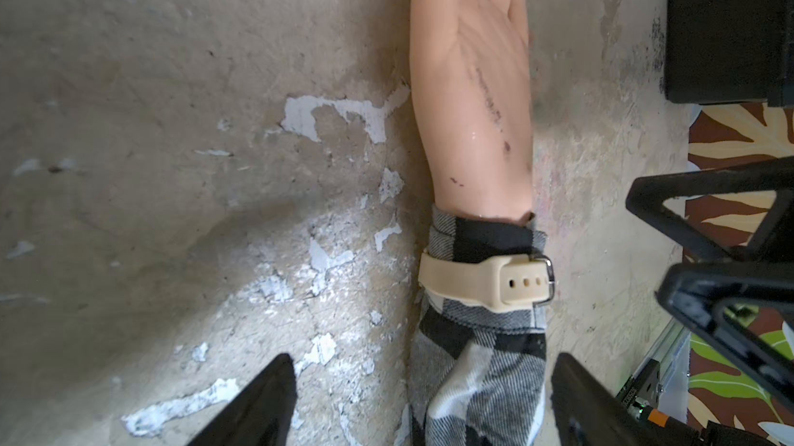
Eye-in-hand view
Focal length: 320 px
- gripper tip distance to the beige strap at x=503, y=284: 1.8 inches.
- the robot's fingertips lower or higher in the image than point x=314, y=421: Higher.
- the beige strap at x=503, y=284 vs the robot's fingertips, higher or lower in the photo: Higher.
